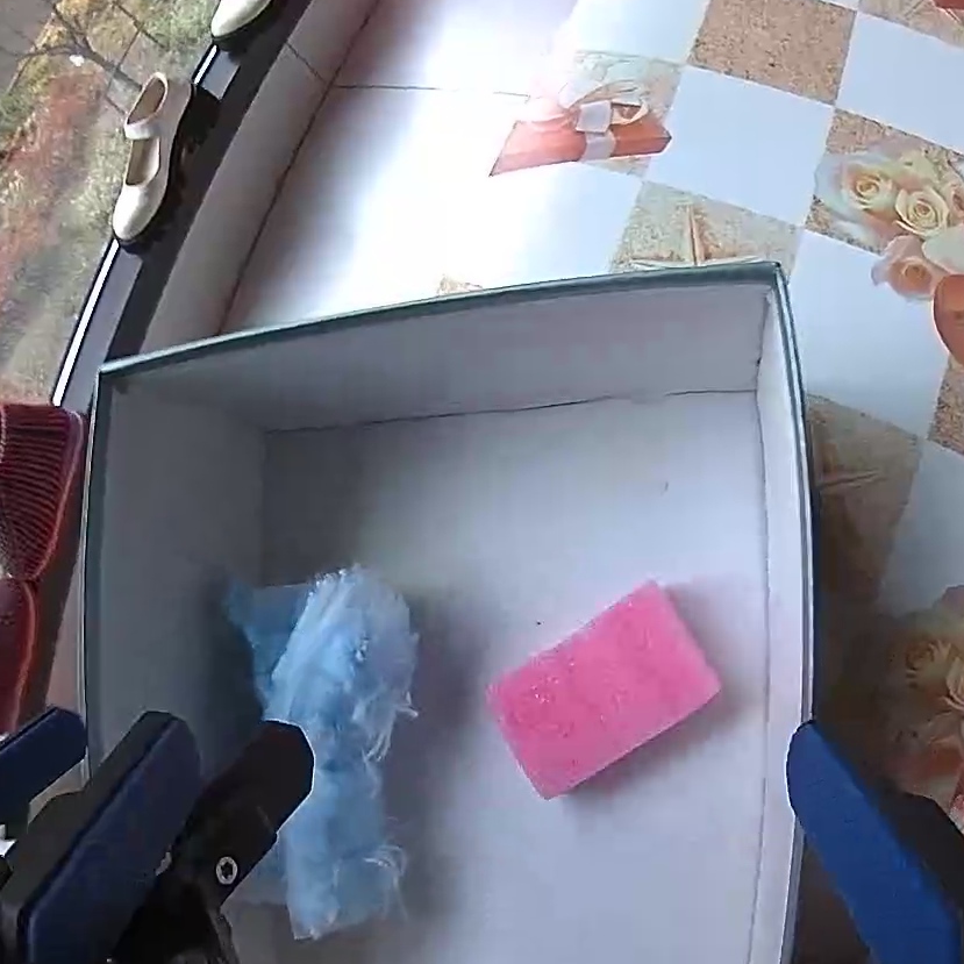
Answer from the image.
Query: Where in the image do you see the open white box, and how far from the camera (in inches)?
Result: 438,370, 8.5 inches
Query: Can you see a pink sponge? Yes or no?
Result: yes
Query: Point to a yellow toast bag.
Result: can't see any yellow toast bag
Query: Locate the tablecloth with one point.
Result: 892,9
